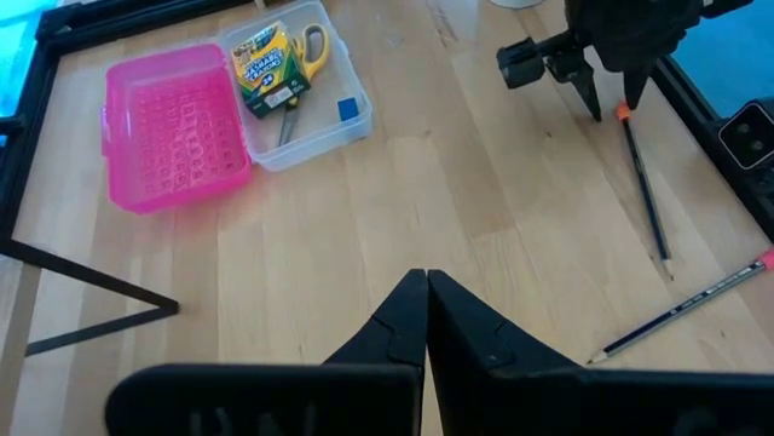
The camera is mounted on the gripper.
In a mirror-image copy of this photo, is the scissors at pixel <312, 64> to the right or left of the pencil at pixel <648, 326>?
Right.
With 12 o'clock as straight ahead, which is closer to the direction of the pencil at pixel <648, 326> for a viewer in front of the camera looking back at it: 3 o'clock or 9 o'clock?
9 o'clock.
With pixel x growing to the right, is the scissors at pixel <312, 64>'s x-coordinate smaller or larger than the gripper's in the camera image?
Smaller.
